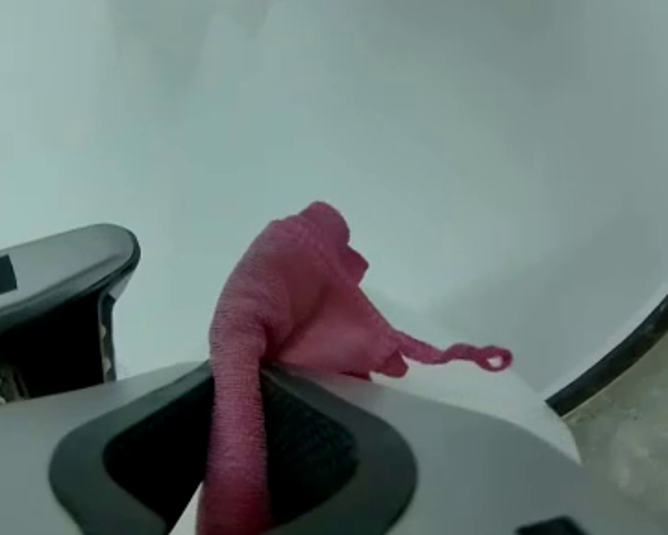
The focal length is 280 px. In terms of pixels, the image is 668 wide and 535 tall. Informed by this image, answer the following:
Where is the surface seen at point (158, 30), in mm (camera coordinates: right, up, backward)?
(-208, 311, -233)

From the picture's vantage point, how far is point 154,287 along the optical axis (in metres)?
0.486

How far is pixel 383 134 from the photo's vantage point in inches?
11.58

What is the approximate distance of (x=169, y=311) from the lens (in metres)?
0.514

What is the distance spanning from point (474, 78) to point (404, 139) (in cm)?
9.8

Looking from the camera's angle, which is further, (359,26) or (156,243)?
(156,243)

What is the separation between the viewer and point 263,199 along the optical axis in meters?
0.352

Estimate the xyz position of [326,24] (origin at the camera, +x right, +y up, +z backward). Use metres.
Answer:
(0.011, 0.250, -0.235)

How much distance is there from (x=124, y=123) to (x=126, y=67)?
0.289 ft

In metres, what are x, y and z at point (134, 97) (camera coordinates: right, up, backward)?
(-0.277, 0.248, -0.285)

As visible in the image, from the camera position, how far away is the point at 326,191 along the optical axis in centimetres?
33.6

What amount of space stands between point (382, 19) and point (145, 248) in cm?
51.1

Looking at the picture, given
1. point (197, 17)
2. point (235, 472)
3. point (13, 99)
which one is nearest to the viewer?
point (235, 472)

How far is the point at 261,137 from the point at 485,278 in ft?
1.101

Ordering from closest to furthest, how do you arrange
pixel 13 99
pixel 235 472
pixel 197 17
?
pixel 235 472
pixel 197 17
pixel 13 99

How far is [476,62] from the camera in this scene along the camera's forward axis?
244 millimetres

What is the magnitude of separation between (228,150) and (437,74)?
26.0 cm

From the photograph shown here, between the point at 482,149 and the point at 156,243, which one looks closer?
the point at 482,149

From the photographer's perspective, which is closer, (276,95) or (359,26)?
(359,26)

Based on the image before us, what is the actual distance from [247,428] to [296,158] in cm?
29.6

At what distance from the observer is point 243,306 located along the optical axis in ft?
0.334

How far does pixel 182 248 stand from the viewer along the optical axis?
42.0 centimetres

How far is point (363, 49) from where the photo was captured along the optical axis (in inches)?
9.74
